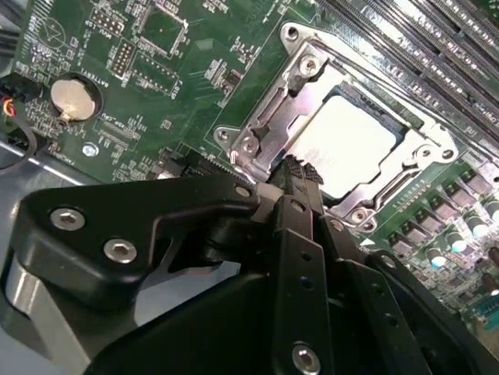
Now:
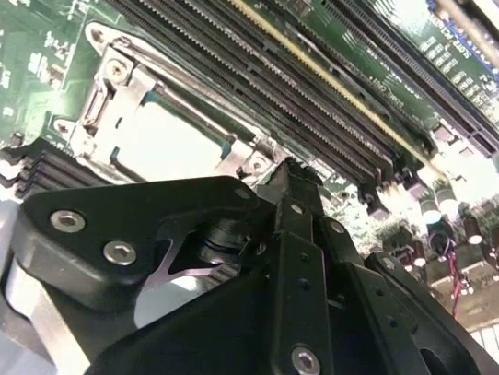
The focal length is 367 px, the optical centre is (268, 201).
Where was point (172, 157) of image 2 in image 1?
[342, 152]
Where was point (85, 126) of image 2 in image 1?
[253, 130]
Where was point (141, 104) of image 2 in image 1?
[325, 99]
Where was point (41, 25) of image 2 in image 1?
[233, 30]
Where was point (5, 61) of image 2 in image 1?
[181, 70]
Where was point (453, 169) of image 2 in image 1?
out of view
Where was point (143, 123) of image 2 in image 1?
[323, 118]
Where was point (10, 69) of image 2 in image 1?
[184, 79]
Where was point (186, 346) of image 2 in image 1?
on the gripper
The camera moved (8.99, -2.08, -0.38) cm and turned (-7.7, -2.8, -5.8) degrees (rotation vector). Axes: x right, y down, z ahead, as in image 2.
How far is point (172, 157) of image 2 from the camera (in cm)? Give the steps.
Same point in image 1: (342, 152)
Lens distortion: small
Corrected for the turn = (342, 152) rotated by (7.7, 2.8, 5.8) degrees = (370, 109)
Parallax in x = 370 - 172 = 198 px
Pixels from centre = 370 - 268 = 102 px
Depth = (focal length * move right - pixels from centre * move ahead) / parallax = (367 * 8.99 - 102 * (-0.38)) / 198 = (3299.33 - (-38.76)) / 198 = 3338.09 / 198 = 16.9 cm
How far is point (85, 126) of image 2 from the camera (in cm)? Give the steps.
Same point in image 1: (253, 130)
Lens distortion: small
Corrected for the turn = (253, 130) rotated by (7.7, 2.8, 5.8) degrees = (281, 77)
Parallax in x = 281 - 85 = 196 px
Pixels from centre = 281 - 268 = 13 px
Depth = (focal length * move right - pixels from centre * move ahead) / parallax = (367 * 8.99 - 13 * (-0.38)) / 196 = (3299.33 - (-4.94)) / 196 = 3304.27 / 196 = 16.9 cm
